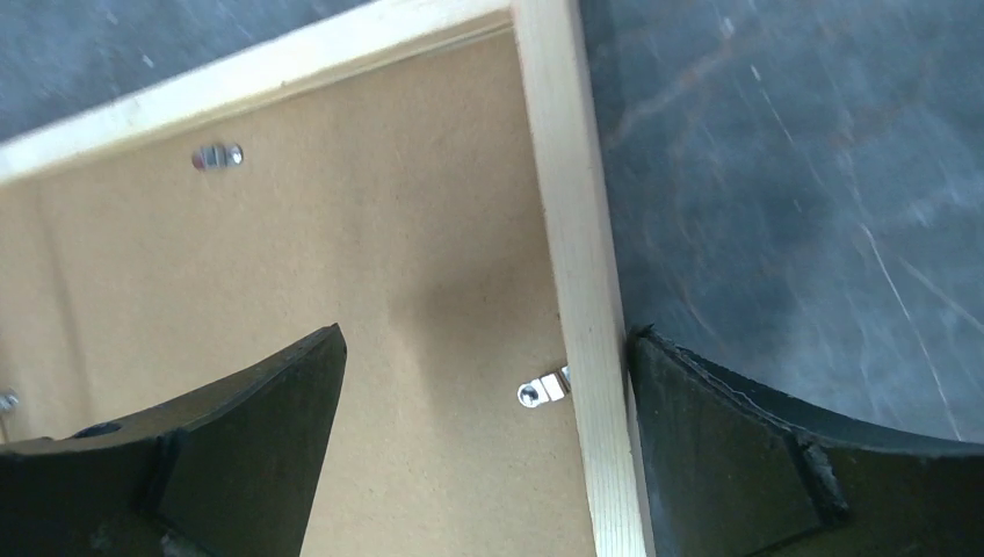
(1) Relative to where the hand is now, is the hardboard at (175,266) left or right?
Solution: Should be left.
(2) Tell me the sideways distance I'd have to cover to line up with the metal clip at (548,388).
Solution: Roughly 0.8 in right for the metal clip at (548,388).
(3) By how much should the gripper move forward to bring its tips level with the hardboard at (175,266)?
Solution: Something like 2.1 in.
